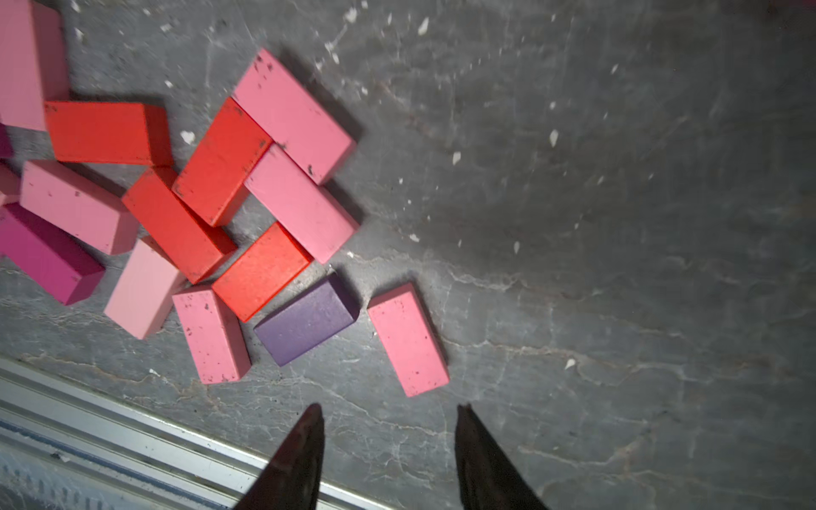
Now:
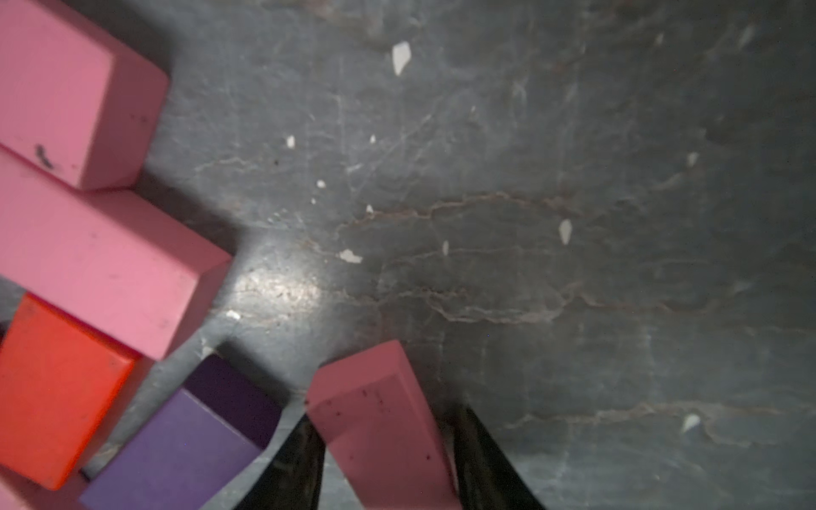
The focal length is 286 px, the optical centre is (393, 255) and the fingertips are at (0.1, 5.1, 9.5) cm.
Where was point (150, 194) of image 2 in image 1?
[331, 190]
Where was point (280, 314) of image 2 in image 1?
[373, 259]
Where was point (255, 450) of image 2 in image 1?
[349, 320]
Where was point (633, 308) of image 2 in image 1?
[545, 292]
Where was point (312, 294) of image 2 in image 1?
[392, 252]
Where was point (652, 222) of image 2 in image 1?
[557, 251]
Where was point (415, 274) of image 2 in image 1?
[443, 252]
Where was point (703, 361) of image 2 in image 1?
[578, 328]
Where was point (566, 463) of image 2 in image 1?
[503, 375]
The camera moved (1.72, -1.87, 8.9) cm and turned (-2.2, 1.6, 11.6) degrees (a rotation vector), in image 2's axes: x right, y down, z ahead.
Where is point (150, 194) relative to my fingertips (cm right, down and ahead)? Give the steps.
Match in image 1: (331, 190)
Lens distortion: small
With the camera's turn undone = (331, 190) rotated by (2.2, -1.6, -11.6) degrees = (309, 193)
Disparity in x = 309 − 150 = 159 px
Pixels from centre = 309 − 393 = -84 px
Depth = (focal length × move right − pixels from centre × move ahead) / disparity = (286 × 1.72 − (-84) × 8.9) / 159 = (491.92 − (-747.6)) / 159 = 1239.52 / 159 = 7.8 cm
Right of the camera = (x − centre x) × depth / focal length = (150 − 393) × 7.8 / 286 = -6.6 cm
Down from the camera = (y − centre y) × depth / focal length = (194 − 255) × 7.8 / 286 = -1.7 cm
From the fingertips = (right, down, depth) − fingertips = (-6.6, -1.7, 7.8) − (0.1, 5.1, 9.5) = (-6.7, -6.8, -1.7) cm
Between the fingers? no
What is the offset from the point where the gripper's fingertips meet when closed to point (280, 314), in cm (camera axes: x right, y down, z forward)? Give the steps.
Match in image 1: (373, 259)
Lens distortion: small
With the camera's turn undone = (373, 259) rotated by (2.2, -1.6, -11.6) degrees = (365, 253)
Disparity in x = 365 − 280 = 85 px
Pixels from centre = 365 − 393 = -28 px
Depth = (focal length × move right − pixels from centre × move ahead) / disparity = (286 × 1.72 − (-28) × 8.9) / 85 = (491.92 − (-249.2)) / 85 = 741.12 / 85 = 8.7 cm
Right of the camera = (x − centre x) × depth / focal length = (280 − 393) × 8.7 / 286 = -3.4 cm
Down from the camera = (y − centre y) × depth / focal length = (314 − 255) × 8.7 / 286 = 1.8 cm
From the fingertips = (right, down, depth) − fingertips = (-3.4, 1.8, 8.7) − (0.1, 5.1, 9.5) = (-3.5, -3.3, -0.8) cm
Between the fingers? no
